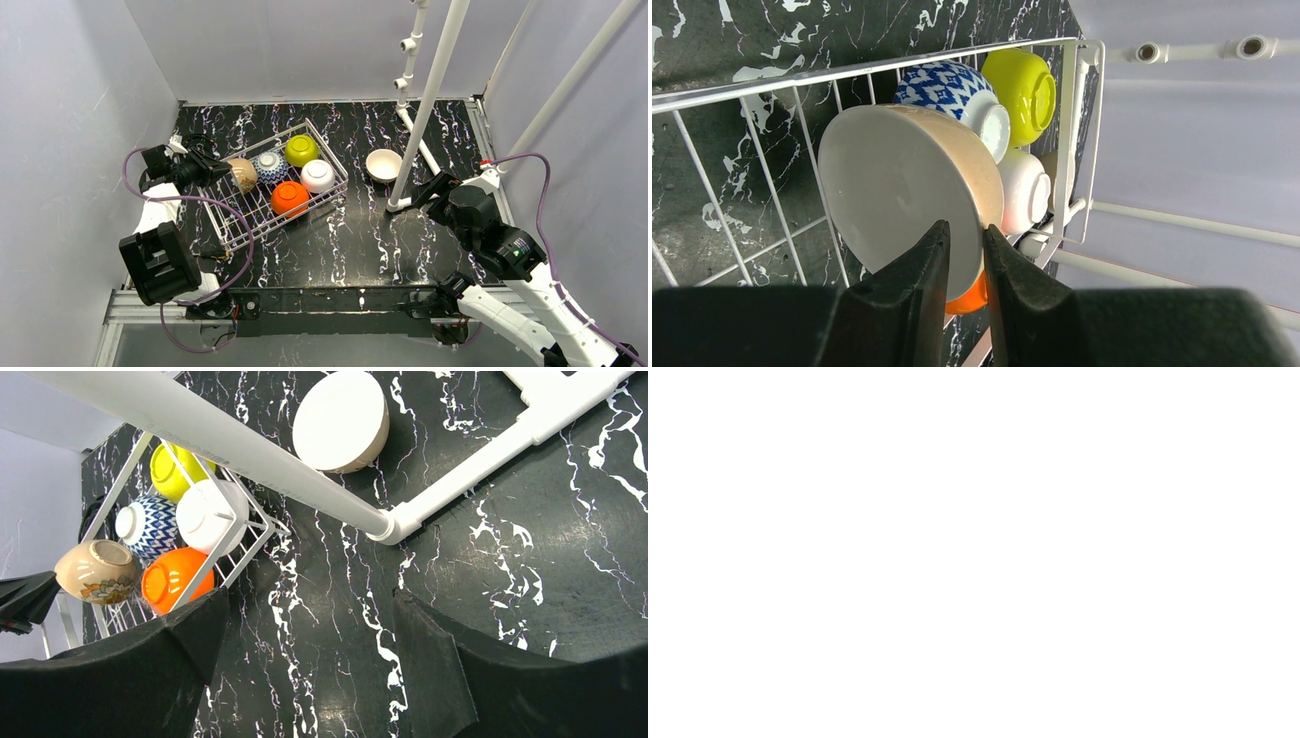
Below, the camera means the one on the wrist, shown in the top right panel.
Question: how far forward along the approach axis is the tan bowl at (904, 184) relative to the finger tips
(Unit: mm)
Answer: 32 millimetres

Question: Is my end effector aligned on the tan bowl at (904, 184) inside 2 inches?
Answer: Yes

